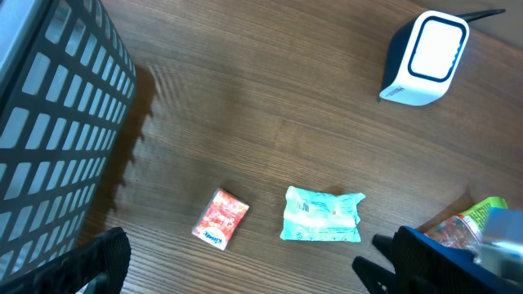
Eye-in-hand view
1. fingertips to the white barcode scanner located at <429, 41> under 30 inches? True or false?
True
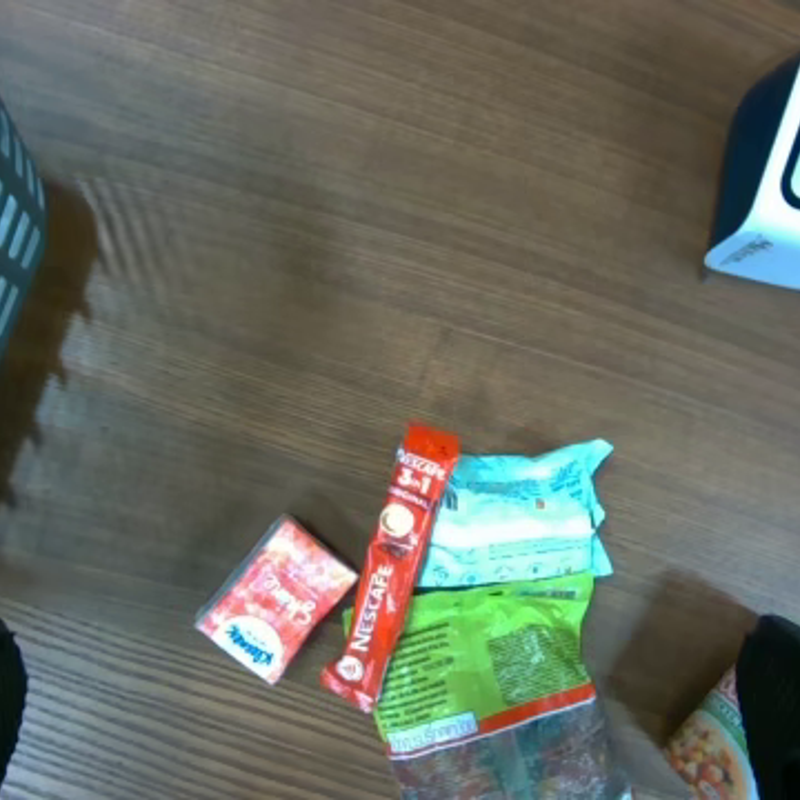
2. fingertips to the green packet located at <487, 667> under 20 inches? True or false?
True
